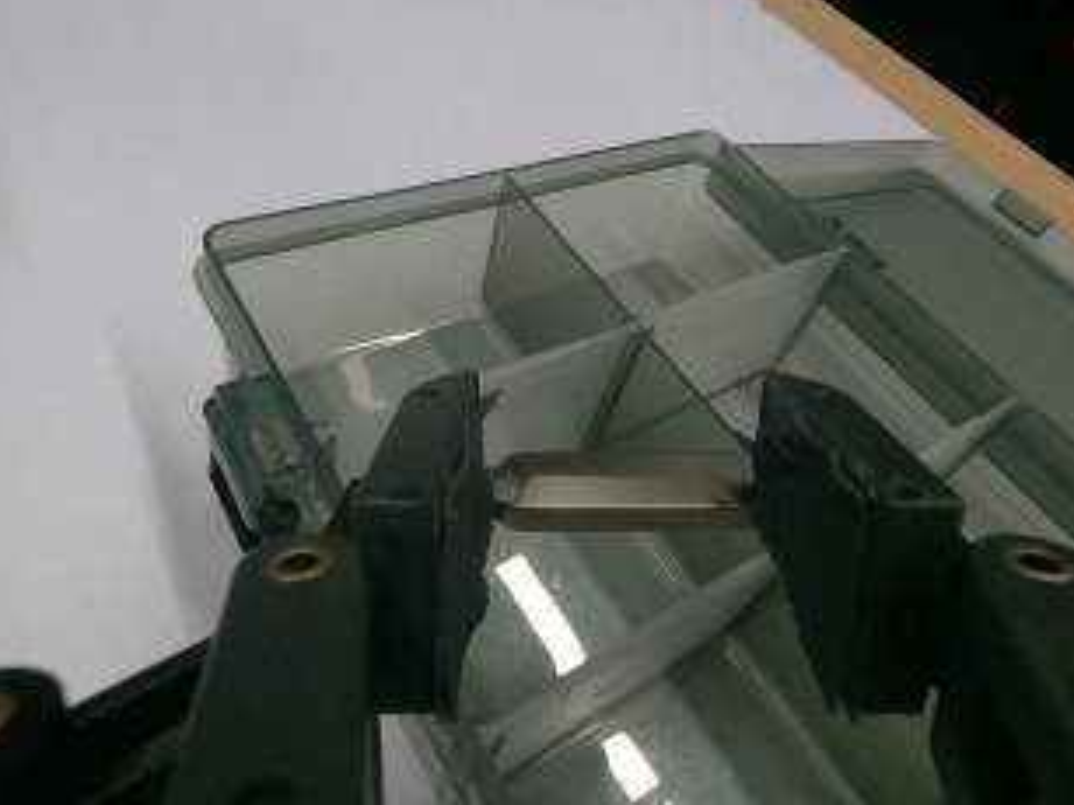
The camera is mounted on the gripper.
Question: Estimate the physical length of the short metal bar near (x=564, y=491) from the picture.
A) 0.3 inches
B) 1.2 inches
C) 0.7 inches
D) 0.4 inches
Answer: B)

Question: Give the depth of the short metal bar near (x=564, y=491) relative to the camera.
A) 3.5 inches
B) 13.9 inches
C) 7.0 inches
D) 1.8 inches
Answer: A)

